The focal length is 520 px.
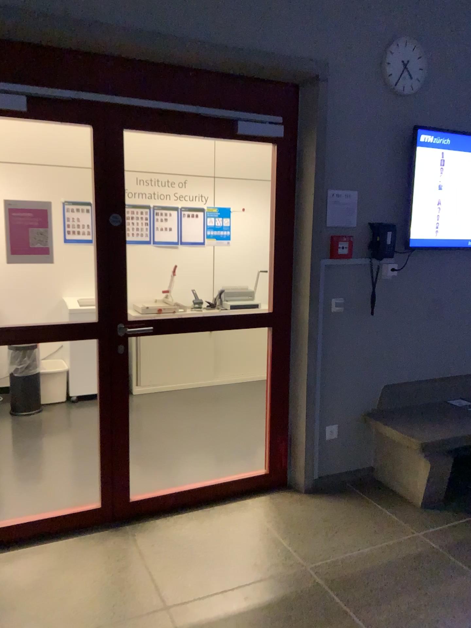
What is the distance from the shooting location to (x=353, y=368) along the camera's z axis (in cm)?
326

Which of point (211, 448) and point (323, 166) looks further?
point (211, 448)

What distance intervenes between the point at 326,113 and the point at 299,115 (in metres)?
0.16

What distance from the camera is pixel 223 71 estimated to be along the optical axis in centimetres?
267

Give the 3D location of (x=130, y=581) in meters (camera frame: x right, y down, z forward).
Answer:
(-0.47, 1.23, 2.33)

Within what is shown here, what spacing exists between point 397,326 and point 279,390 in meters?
0.89

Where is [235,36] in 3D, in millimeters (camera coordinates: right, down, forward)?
(5, -1373, 2648)

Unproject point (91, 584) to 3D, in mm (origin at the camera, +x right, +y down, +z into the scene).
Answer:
(-637, 1227, 2312)

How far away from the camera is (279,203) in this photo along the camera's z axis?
2975mm

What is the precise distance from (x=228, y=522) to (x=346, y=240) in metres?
1.73

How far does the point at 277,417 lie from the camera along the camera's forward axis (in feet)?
10.4

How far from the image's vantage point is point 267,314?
122 inches

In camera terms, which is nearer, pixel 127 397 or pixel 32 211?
pixel 32 211

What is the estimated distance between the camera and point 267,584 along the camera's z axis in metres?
2.33

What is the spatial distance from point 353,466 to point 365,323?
927mm

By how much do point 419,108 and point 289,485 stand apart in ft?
8.07

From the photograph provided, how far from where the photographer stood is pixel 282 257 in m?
3.02

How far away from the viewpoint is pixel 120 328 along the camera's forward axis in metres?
2.70

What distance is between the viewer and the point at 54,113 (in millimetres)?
2432

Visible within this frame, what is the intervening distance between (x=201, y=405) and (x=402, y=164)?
8.85 feet

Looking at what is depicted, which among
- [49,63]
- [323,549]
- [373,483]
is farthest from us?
[373,483]

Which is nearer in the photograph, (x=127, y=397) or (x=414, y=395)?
(x=127, y=397)

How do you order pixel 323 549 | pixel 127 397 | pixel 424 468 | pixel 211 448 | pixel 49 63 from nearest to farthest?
pixel 49 63 → pixel 323 549 → pixel 127 397 → pixel 424 468 → pixel 211 448
